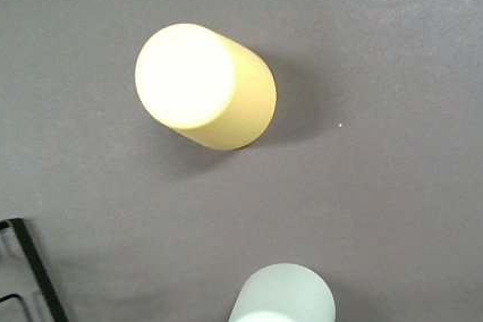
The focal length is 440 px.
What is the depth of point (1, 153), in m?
0.336
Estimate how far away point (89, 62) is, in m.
0.323
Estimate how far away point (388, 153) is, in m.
0.314
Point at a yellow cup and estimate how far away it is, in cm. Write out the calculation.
Location: (201, 84)
Edge pixels: (181, 134), (228, 40)
Apparent span = √((228 - 181)² + (134 - 40)²) = 105 px
Physical span ≈ 5.8 cm
Distance = focal length · physical span / apparent span = 440 · 5.8 / 105 = 24.3 cm
